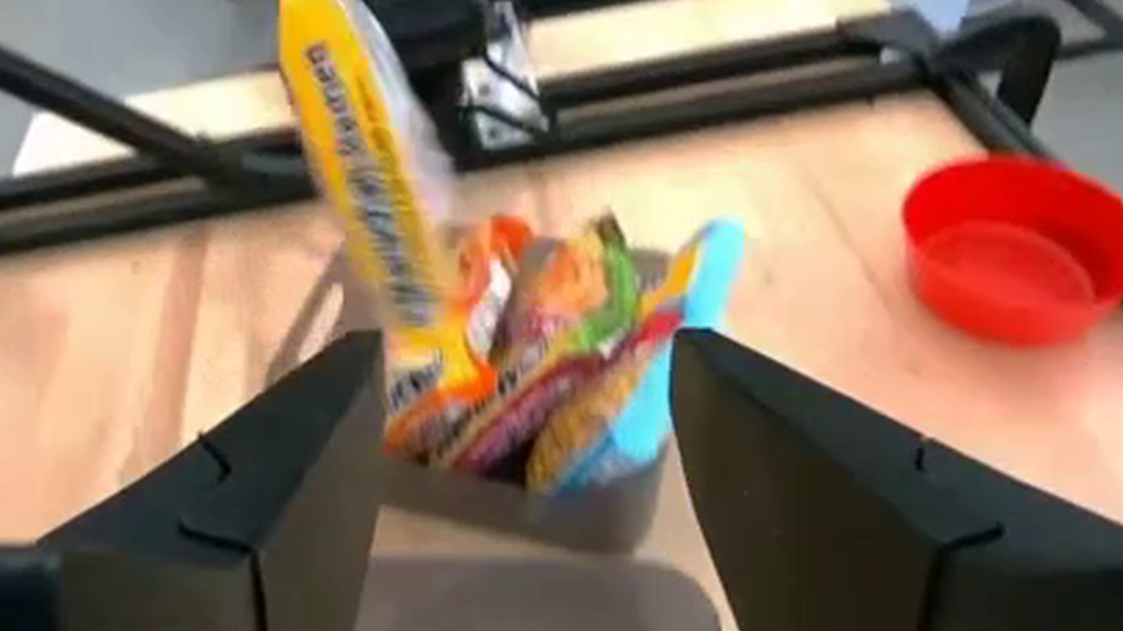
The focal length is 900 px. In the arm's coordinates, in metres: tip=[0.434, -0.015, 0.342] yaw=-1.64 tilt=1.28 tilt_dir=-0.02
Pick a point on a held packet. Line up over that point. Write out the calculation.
Held packet: at (360, 161)
Going straight down, the gripper lands: below the picture
Gap right in the picture ≈ -0.051 m
Gap up in the picture ≈ 0.168 m
Picture right, in the arm's axes = (cos(yaw), sin(yaw)) = (cos(-1.64), sin(-1.64)) = (-0.069, -0.998)
Picture up, in the arm's axes = (-sin(yaw), cos(yaw)) = (0.998, -0.069)
Move = gap right × picture right + gap up × picture up = -0.051 × (-0.069, -0.998) + 0.168 × (0.998, -0.069) = (0.171, 0.039) m
Target = tip + move = (0.434, -0.015) + (0.171, 0.039) = (0.605, 0.024) m
Distance to move = √(0.171² + 0.039²) = 0.175 m
Lined up to begin with (within 0.02 m)? 0.175 ≥ 0.02, so no
